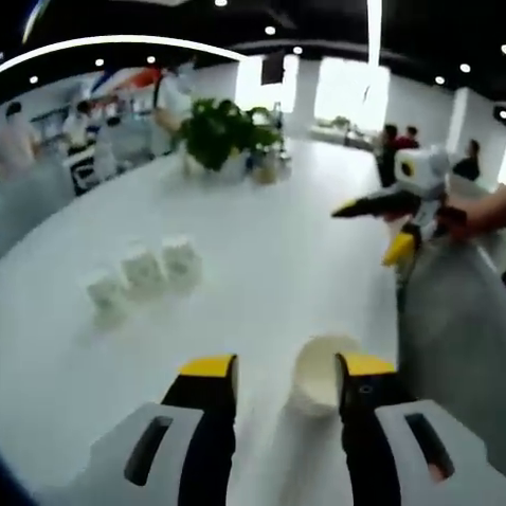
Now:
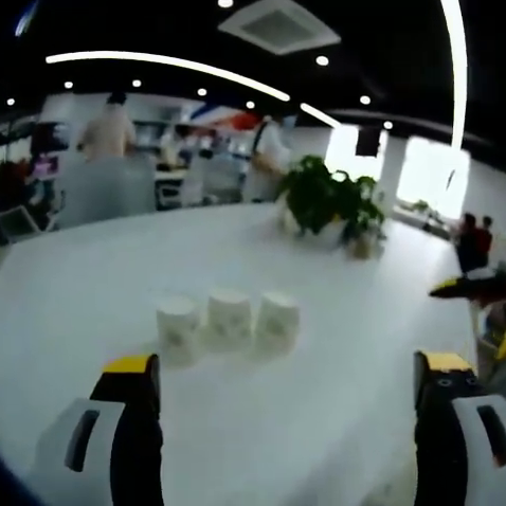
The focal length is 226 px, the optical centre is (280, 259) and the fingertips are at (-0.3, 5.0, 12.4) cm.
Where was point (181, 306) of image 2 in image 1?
[98, 275]
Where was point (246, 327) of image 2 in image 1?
[155, 274]
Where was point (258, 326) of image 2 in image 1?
[166, 270]
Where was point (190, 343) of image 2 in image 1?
[117, 303]
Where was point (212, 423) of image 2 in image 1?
[148, 363]
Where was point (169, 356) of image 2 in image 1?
[106, 320]
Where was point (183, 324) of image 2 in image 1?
[106, 289]
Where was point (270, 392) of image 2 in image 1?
[187, 322]
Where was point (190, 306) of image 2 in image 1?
[104, 273]
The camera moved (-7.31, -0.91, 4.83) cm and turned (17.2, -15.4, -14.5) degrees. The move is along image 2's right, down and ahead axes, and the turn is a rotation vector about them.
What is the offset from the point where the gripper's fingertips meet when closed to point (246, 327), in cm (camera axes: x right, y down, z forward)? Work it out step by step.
Same point in image 1: (155, 274)
Lens distortion: too large to triangulate
Depth ≈ 29.5 cm
Right of the camera ≈ -4.7 cm
Down from the camera ≈ 9.3 cm
Offset = (right, down, depth) - fingertips = (-4.7, 9.3, 29.5) - (-0.3, 5.0, 12.4) = (-4.4, 4.3, 17.1) cm
Between the fingers? no
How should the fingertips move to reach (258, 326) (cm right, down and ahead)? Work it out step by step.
Same point in image 1: (166, 270)
Lens distortion: too large to triangulate
Depth ≈ 30.6 cm
Right of the camera ≈ -3.1 cm
Down from the camera ≈ 9.4 cm
Offset = (right, down, depth) - fingertips = (-3.1, 9.4, 30.6) - (-0.3, 5.0, 12.4) = (-2.8, 4.4, 18.2) cm
Between the fingers? no
